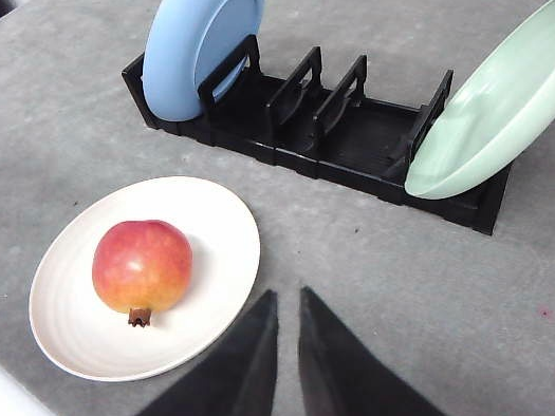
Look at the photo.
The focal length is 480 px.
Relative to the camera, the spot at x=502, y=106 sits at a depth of 16 in.
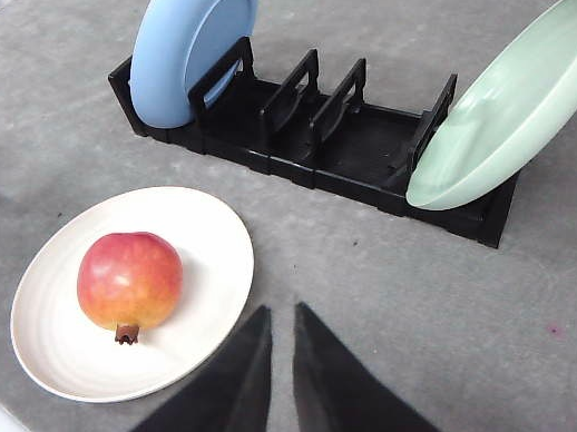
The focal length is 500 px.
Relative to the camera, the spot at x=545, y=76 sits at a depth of 16 in.
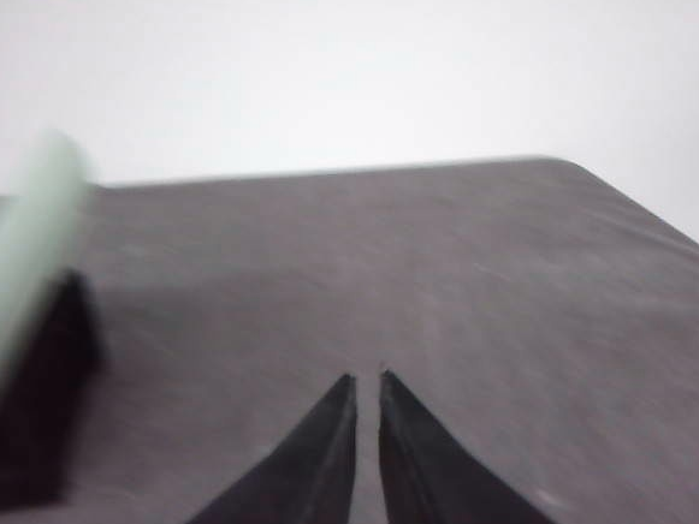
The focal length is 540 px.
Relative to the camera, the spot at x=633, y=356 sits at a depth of 15 in.
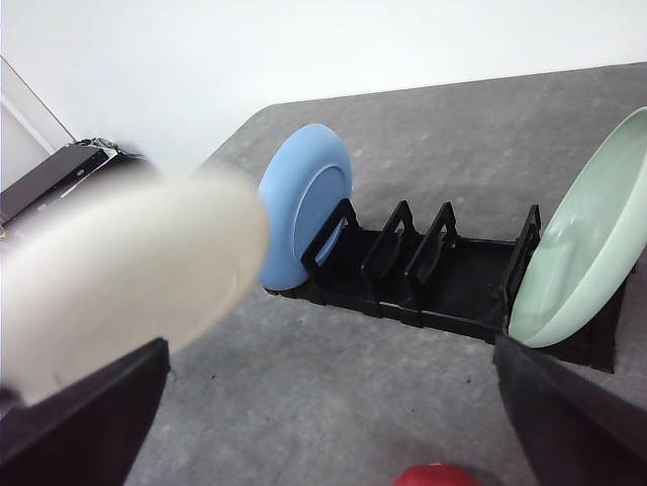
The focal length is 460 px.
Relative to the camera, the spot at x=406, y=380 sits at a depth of 17 in.
